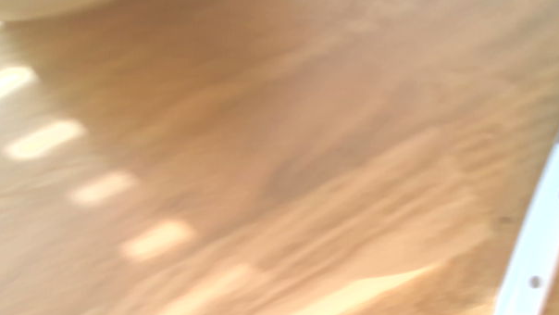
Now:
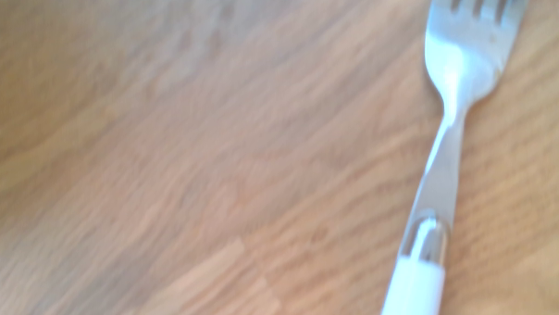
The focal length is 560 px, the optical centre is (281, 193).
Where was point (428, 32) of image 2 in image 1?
out of view
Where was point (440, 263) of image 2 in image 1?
out of view
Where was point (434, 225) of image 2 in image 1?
out of view
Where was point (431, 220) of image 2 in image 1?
out of view
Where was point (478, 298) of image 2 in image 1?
out of view
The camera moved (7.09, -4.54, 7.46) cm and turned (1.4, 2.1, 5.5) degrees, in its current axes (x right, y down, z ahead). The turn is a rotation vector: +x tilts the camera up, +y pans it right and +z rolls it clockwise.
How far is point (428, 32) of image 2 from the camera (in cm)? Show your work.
Match in image 1: out of view, so can't triangulate
Depth ~ 19.0 cm
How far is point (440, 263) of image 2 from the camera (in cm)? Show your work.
Match in image 1: out of view, so can't triangulate
Depth ~ 17.3 cm
